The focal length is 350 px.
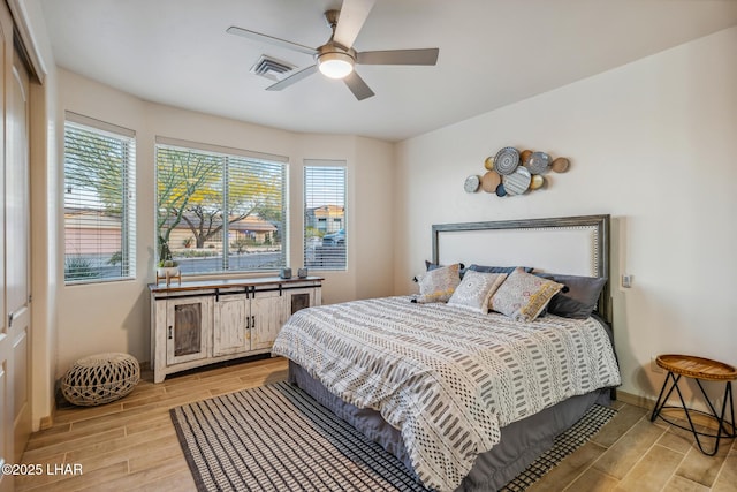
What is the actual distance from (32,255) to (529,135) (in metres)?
4.18

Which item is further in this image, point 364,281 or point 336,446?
point 364,281

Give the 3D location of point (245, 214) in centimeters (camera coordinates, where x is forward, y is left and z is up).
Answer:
(436, 152, 39)

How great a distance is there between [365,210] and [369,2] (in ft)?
10.8

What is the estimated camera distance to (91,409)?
278 cm

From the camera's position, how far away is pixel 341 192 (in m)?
4.84

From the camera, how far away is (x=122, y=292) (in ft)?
11.2

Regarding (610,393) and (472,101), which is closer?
(610,393)

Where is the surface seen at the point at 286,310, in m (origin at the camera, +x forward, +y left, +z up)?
(4.02, 0.94, -0.74)

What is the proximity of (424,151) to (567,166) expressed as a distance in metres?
1.91

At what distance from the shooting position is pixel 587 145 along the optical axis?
3.12 metres

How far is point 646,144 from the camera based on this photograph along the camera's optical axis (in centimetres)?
278

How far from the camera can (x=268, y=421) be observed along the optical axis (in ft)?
8.46

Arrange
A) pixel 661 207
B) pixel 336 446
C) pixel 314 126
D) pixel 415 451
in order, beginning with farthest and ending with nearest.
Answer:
pixel 314 126
pixel 661 207
pixel 336 446
pixel 415 451

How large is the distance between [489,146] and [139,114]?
368 centimetres

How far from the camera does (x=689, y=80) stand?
2584 mm

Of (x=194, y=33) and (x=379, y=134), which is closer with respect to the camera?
(x=194, y=33)

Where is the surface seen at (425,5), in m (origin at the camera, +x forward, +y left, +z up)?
(2.13, -0.35, 1.46)

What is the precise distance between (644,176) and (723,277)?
89 cm

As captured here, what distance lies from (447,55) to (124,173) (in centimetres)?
323

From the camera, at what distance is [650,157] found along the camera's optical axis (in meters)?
2.77

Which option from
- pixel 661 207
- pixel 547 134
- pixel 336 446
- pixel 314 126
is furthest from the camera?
pixel 314 126

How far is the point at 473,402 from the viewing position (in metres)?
1.73
